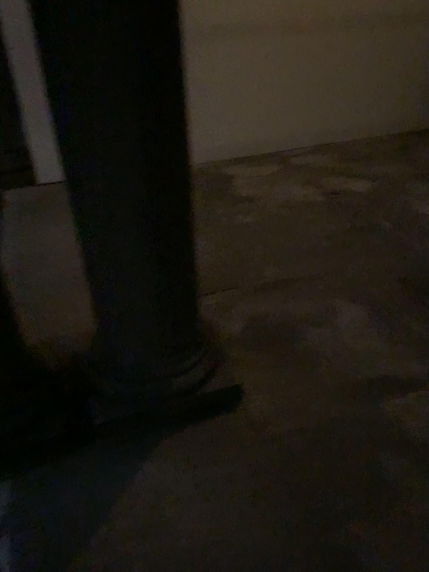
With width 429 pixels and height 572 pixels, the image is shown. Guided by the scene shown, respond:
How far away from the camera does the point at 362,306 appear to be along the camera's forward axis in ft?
7.96

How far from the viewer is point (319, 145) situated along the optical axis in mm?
4746

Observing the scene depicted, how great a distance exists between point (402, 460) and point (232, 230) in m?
1.95

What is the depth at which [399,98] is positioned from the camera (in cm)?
470

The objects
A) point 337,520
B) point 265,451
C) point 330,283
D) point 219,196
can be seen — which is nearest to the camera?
point 337,520

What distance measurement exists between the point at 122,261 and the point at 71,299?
3.44 feet

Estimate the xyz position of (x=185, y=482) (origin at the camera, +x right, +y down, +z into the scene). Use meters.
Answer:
(-0.10, 0.69, 1.62)

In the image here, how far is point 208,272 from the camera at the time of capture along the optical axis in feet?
9.05

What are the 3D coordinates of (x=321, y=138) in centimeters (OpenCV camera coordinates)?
(109, -142, 475)

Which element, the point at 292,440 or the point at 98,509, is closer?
the point at 98,509

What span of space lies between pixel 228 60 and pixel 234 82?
0.20 metres

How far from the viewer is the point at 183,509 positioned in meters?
1.54

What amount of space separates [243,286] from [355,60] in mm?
3008

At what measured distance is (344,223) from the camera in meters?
3.28

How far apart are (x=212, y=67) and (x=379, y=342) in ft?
9.55

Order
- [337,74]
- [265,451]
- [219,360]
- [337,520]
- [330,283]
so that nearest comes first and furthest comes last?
[337,520] < [265,451] < [219,360] < [330,283] < [337,74]

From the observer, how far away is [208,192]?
386 centimetres

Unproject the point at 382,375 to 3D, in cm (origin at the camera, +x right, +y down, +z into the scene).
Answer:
(71, 40, 200)

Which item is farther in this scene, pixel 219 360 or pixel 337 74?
pixel 337 74

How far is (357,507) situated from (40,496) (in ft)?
3.46

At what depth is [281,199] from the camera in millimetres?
3738

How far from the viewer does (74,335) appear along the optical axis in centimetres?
225
